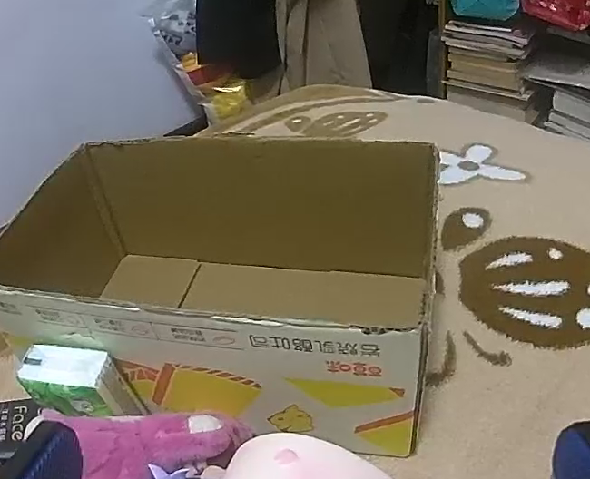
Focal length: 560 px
How much distance separates the camera from the green tissue pack located at 71,376?
(A) 13.5 cm
(B) 26.6 cm
=> (B) 26.6 cm
What distance is the magenta plush located at 148,444 from the camera at?
(A) 24.3 cm
(B) 45.5 cm
=> (A) 24.3 cm
Give me the range from the camera to the open cardboard box located at 221,362.
(A) 12.2 cm
(B) 26.2 cm
=> (B) 26.2 cm
Report the depth value at the point at 363,259.
(A) 56.9 cm
(B) 38.9 cm
(C) 26.6 cm
=> (B) 38.9 cm
Which one is more in the foreground, the point at 67,239 or the point at 84,91?
(A) the point at 67,239
(B) the point at 84,91
=> (A) the point at 67,239
